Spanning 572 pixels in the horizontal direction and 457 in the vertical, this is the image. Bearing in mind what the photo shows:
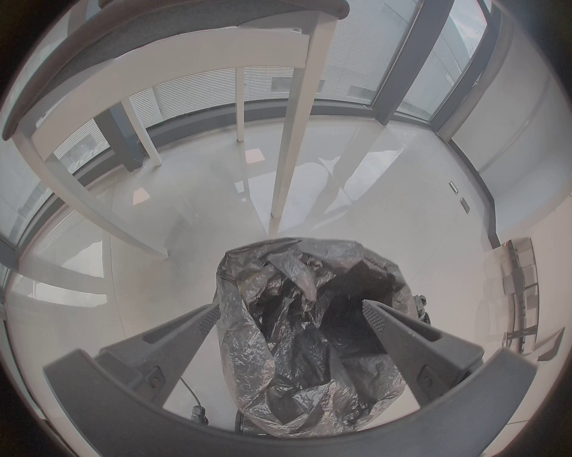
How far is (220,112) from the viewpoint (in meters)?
0.523

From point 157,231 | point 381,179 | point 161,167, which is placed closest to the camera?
point 157,231

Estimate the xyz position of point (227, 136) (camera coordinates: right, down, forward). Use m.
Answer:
(-0.240, -0.383, 0.553)

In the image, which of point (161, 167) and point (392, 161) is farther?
point (392, 161)

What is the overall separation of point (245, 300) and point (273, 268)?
0.130 ft

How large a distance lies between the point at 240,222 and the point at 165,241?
223 millimetres

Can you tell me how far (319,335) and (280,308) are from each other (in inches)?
3.90

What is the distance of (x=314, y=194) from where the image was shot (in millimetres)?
497

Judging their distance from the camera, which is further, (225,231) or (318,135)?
(318,135)

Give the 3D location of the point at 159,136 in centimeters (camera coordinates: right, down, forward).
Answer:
(-50.2, -37.0, 44.3)

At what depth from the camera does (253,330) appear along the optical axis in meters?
0.119

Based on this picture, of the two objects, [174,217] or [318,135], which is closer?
[174,217]

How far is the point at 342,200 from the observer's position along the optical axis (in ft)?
1.665

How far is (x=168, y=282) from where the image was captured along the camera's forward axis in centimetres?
32.1

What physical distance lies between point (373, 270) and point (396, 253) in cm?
41.3

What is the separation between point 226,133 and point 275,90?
0.329 metres

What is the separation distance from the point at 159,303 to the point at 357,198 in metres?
0.687

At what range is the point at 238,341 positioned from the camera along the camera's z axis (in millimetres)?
110

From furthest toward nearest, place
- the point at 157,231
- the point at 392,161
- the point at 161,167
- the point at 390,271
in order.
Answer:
1. the point at 392,161
2. the point at 161,167
3. the point at 157,231
4. the point at 390,271

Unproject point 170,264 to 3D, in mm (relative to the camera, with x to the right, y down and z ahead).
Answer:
(-302, 90, 340)

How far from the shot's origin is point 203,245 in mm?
377

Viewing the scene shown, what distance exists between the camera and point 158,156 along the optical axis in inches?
16.93

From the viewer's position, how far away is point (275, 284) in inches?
5.63
